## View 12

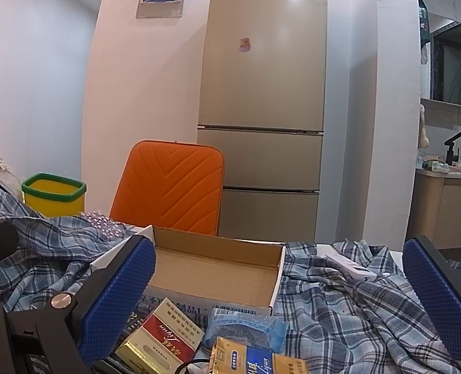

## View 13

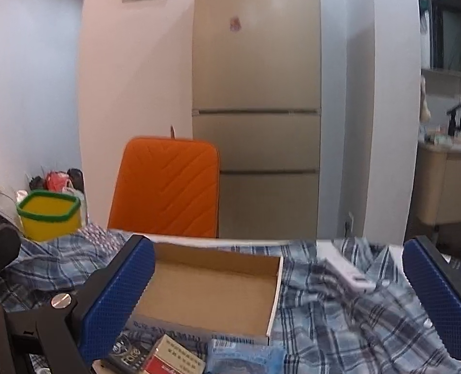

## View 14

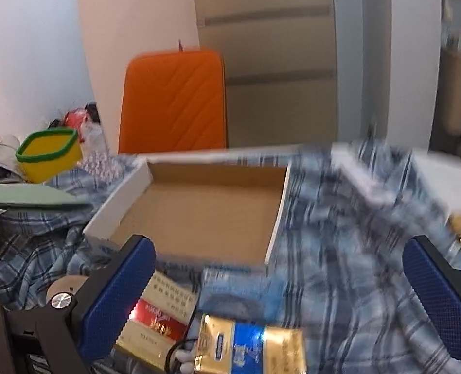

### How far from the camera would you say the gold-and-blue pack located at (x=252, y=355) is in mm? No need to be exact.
209mm

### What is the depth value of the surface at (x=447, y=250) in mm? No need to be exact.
258mm

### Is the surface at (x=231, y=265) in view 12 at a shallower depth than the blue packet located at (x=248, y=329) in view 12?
no

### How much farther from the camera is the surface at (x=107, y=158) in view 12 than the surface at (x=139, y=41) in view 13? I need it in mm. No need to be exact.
247mm

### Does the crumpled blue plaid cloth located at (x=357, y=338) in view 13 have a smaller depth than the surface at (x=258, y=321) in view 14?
no

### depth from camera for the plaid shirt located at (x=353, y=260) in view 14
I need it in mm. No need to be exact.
300mm

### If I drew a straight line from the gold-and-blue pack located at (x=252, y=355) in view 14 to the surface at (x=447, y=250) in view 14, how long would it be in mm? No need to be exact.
231mm

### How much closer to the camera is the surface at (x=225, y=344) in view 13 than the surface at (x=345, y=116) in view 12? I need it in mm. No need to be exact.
1341mm

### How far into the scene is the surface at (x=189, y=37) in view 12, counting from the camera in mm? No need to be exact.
1645mm

